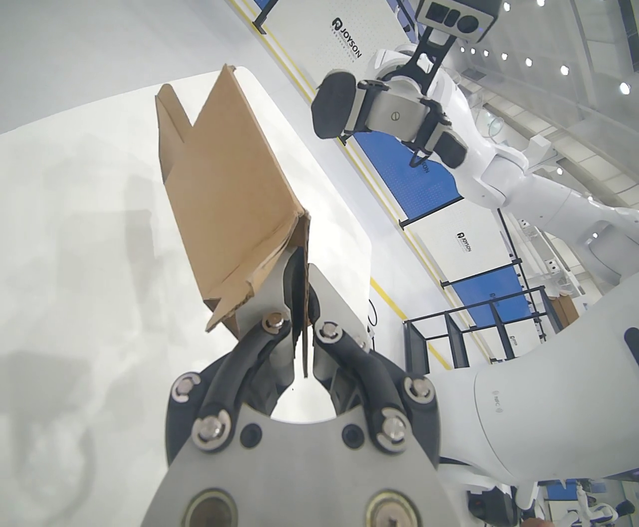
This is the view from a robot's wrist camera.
Measured from the camera, the point at (253, 357) is 7.6 cm away.
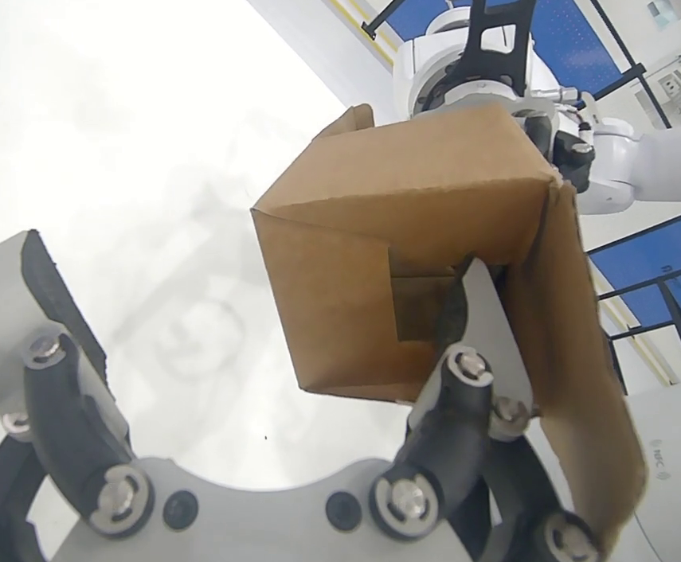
Measured from the camera, the carton @ (401, 229) is 11.5 cm away.
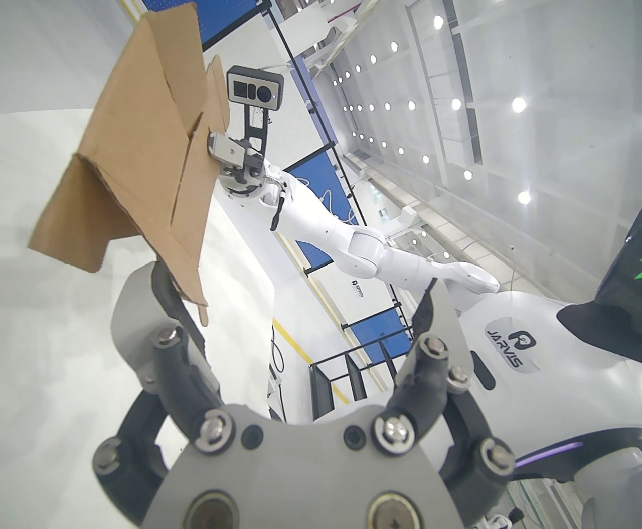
Measured from the camera, the point at (481, 296) is 50.8 cm away.
